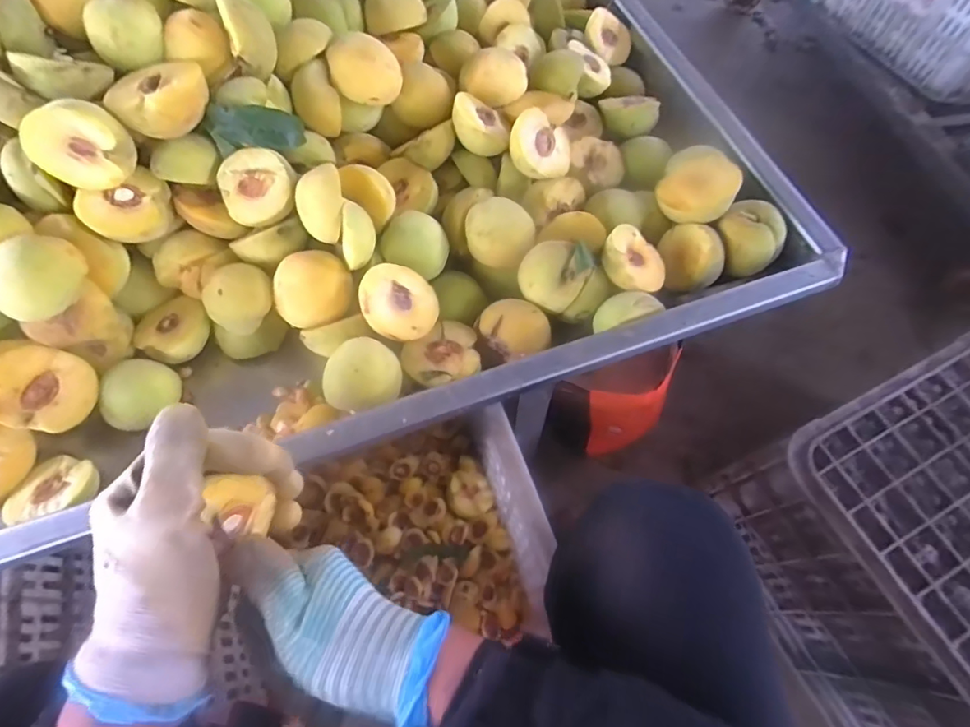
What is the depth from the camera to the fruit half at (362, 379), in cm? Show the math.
Edge pixels: (322, 376), (403, 376)
True span across the view ≈ 6.0 cm
Span in pixels = 403 - 322 = 81 px
Focal length ≈ 510 px
Depth = focal length · true span / span in pixels = 510 · 6.0 / 81 = 37.8 cm
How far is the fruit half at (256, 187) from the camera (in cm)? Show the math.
Edge pixels: (216, 180), (296, 180)
True span across the view ≈ 6.3 cm
Span in pixels = 296 - 216 = 80 px
Depth = focal length · true span / span in pixels = 510 · 6.3 / 80 = 40.2 cm
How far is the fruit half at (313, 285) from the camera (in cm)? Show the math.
Edge pixels: (273, 289), (354, 289)
True span across the view ≈ 6.5 cm
Span in pixels = 354 - 273 = 81 px
Depth = focal length · true span / span in pixels = 510 · 6.5 / 81 = 40.9 cm
